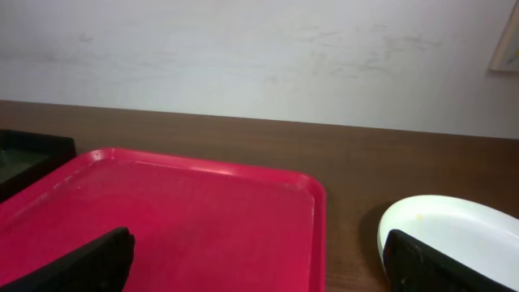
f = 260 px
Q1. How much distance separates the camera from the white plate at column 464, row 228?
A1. 32 cm.

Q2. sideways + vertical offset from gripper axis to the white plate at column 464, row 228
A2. Right 25 cm, down 16 cm.

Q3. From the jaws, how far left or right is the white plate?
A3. Right 25 cm.

